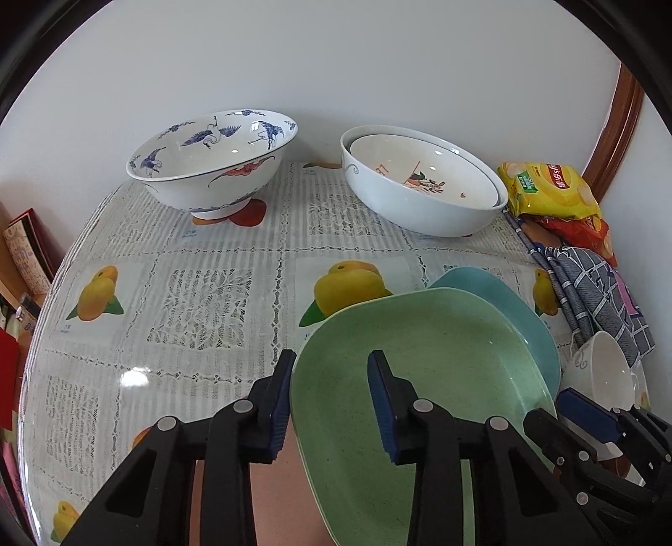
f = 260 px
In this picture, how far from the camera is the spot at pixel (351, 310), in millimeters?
130 mm
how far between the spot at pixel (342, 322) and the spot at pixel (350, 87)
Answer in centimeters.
31.7 cm
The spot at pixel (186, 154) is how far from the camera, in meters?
0.250 m
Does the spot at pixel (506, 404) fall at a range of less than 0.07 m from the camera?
no
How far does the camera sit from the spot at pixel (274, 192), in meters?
0.283 m
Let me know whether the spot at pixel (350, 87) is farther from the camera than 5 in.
yes
